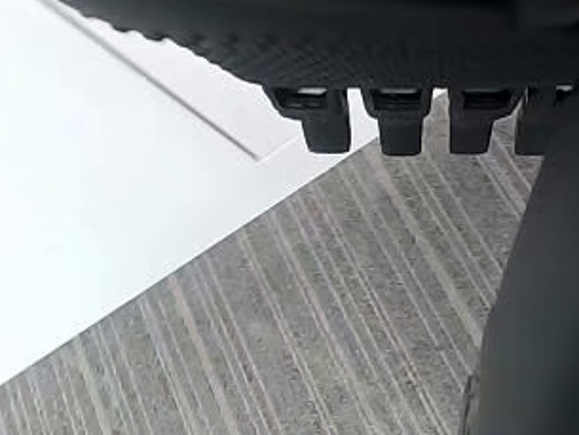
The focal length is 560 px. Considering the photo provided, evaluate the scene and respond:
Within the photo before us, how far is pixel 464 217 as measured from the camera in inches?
24.89

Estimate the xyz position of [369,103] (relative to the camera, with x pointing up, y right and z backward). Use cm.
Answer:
(2.4, 1.7, -11.9)

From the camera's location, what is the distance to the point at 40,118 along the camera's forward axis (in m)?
0.582

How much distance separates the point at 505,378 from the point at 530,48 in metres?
0.044

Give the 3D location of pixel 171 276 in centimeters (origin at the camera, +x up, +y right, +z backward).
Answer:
(-7.9, -14.9, -79.3)

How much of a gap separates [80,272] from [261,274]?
22.1 centimetres

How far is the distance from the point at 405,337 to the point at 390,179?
0.193m

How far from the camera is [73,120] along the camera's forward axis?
594mm

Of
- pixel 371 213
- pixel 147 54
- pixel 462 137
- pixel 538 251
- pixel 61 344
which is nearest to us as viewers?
pixel 538 251

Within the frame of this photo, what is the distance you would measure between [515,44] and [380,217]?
2.059 ft

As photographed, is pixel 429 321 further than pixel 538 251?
Yes

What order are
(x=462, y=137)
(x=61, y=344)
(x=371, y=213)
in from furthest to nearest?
(x=61, y=344), (x=371, y=213), (x=462, y=137)

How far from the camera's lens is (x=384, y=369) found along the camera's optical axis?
2.053 feet

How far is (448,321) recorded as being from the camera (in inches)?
23.88

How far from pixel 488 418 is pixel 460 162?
1.983ft

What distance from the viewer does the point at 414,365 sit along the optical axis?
611mm

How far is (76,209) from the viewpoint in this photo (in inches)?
27.24

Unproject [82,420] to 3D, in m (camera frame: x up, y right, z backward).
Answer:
(-0.262, -0.258, -0.788)

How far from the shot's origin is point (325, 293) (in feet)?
2.249

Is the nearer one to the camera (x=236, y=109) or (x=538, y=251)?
(x=538, y=251)

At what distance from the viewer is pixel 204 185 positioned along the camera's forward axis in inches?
28.01

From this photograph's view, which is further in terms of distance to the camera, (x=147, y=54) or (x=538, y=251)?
(x=147, y=54)

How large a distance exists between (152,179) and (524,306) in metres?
0.642
